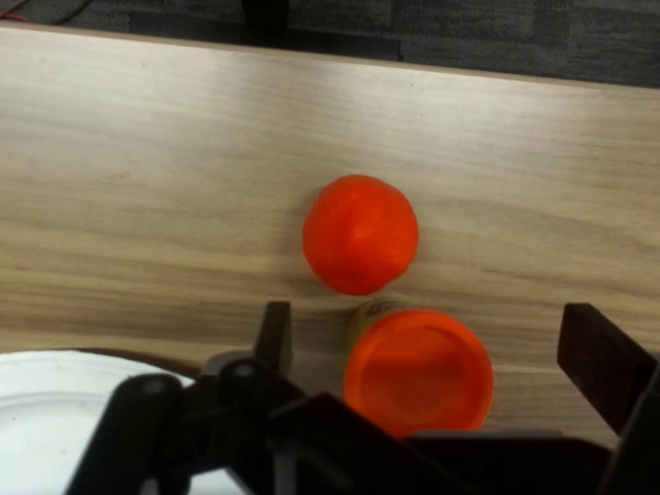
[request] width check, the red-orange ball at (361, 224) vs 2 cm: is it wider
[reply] Yes
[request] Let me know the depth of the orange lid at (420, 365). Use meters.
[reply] About 0.170 m.
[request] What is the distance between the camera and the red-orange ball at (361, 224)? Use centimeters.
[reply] Roughly 16.6 cm.
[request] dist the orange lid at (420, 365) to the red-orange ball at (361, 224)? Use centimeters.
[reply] Roughly 5.2 cm.
